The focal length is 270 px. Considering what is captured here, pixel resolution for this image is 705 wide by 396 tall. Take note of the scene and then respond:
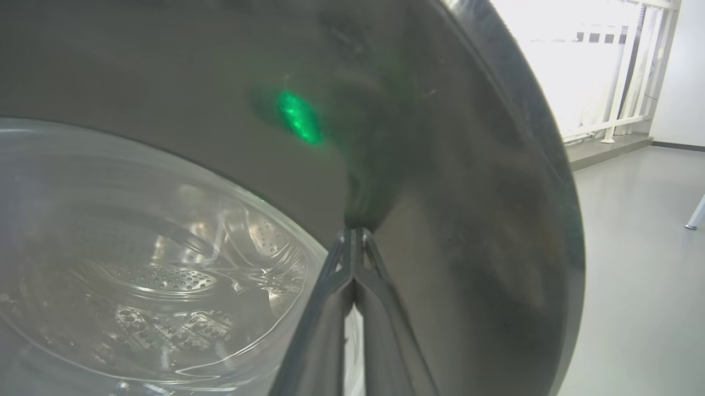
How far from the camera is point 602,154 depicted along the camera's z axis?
4.950 feet

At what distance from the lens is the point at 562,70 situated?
1349mm

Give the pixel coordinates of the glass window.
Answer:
(138, 247)

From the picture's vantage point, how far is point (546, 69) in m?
1.315

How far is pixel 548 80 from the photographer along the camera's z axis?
4.387 feet

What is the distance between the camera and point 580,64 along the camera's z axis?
1.372m
